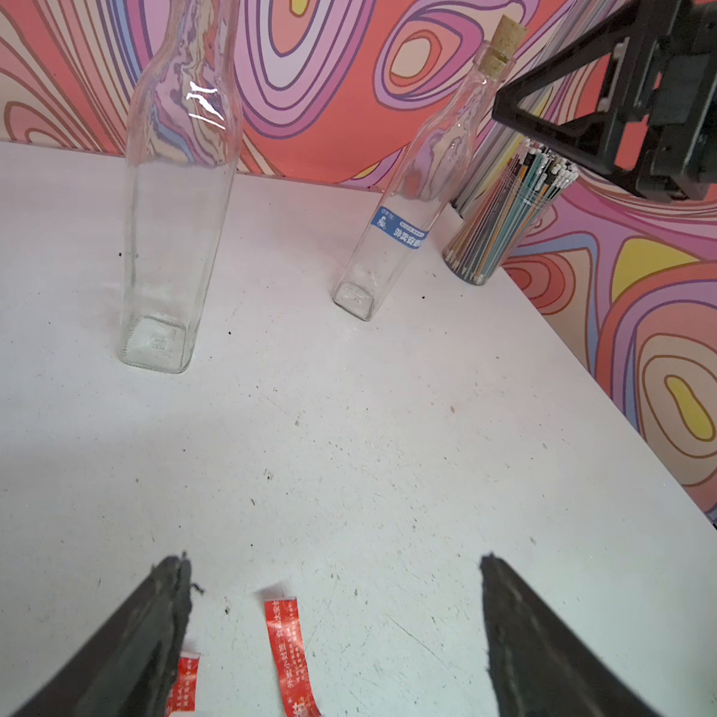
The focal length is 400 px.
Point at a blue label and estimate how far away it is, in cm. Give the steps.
Position in the image: (399, 229)
Opposite edges: (375, 214), (421, 242)
Size in pixels = sqrt((421 - 375)^2 + (242 - 214)^2) = 54 px
Physical size: about 5.1 cm
Distance from the camera = focal length * physical size / size in pixels = 400 * 5.1 / 54 = 37.8 cm
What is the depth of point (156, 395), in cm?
31.2
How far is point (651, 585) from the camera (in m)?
0.40
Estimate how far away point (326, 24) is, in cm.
49.9
